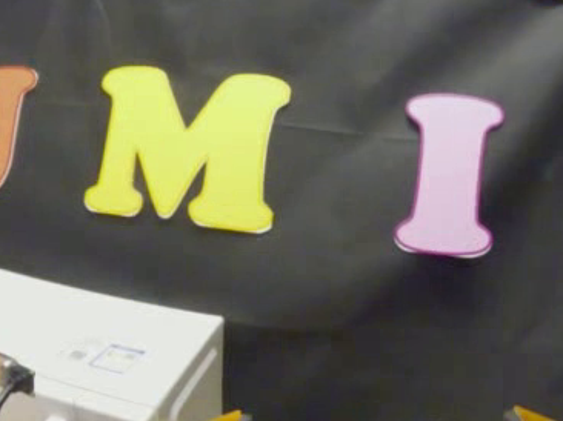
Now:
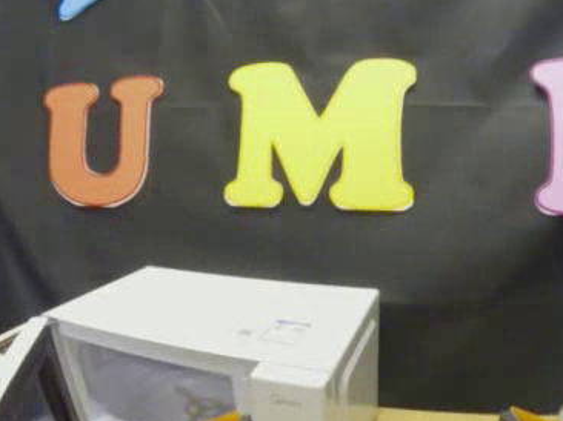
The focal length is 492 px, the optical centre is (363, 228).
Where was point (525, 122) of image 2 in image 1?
[394, 154]
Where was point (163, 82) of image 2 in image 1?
[39, 74]
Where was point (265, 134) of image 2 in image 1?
[131, 140]
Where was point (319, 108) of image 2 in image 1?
[188, 119]
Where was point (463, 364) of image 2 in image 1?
[309, 393]
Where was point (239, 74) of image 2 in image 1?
[114, 75]
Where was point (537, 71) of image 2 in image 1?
[413, 104]
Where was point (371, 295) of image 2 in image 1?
[214, 323]
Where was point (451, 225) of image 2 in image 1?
[307, 252]
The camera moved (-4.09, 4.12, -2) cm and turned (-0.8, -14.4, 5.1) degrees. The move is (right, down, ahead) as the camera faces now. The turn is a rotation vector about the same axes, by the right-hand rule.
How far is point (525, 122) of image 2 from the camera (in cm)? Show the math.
In image 1: (394, 154)
Lens distortion: too large to triangulate
Depth ≈ 78.3 cm
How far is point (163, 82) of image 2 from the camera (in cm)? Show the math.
In image 1: (39, 74)
Lens distortion: too large to triangulate
Depth ≈ 90.7 cm
